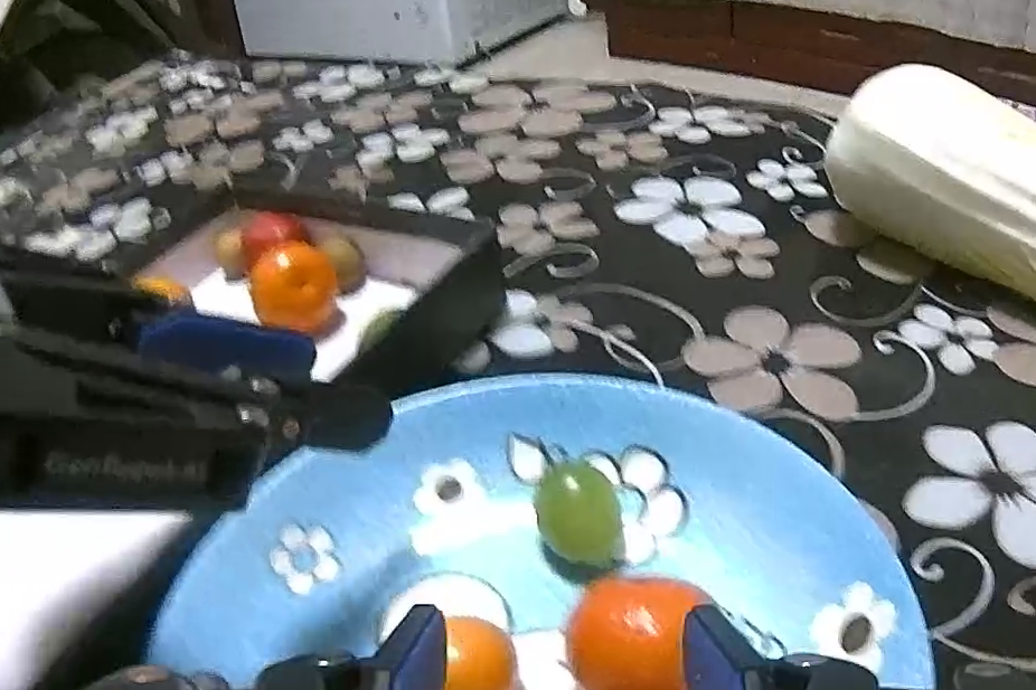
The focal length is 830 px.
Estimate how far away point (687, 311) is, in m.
0.350
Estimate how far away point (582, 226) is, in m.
0.408
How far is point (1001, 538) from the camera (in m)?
0.247
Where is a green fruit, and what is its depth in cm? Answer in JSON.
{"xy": [577, 510], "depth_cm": 23.9}
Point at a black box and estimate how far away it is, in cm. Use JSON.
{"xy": [462, 261], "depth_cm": 31.2}
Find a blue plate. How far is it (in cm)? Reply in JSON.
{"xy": [721, 449], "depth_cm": 25.0}
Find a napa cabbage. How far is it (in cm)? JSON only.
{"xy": [1018, 216], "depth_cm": 30.5}
